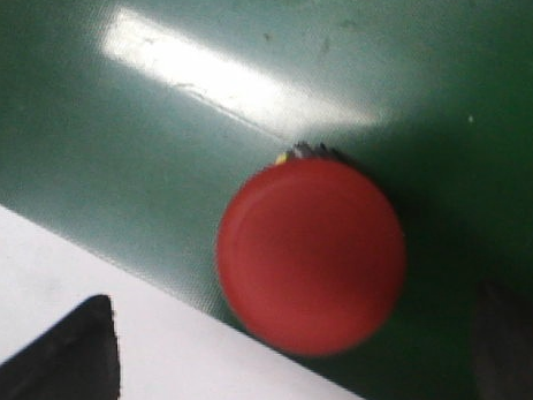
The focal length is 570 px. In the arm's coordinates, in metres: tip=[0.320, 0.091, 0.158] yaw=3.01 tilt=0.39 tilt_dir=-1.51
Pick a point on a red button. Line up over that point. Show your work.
Red button: at (311, 250)
Spot straight below the gripper: (307, 319)
Offset right in the picture ≈ 0.002 m
Offset up in the picture ≈ 0.016 m
Picture right, in the arm's axes = (cos(yaw), sin(yaw)) = (cos(3.01), sin(3.01)) = (-0.991, 0.131)
Picture up, in the arm's axes = (-sin(yaw), cos(yaw)) = (-0.131, -0.991)
Move = offset right · picture right + offset up · picture up = 0.002 · (-0.991, 0.131) + 0.016 · (-0.131, -0.991) = (-0.004, -0.016) m
Target = tip + move = (0.320, 0.091) + (-0.004, -0.016) = (0.316, 0.075) m
Distance to move = √((-0.004)² + (-0.016)²) = 0.016 m
Lined up before the move (within 0.02 m)? 0.016 < 0.02, so yes
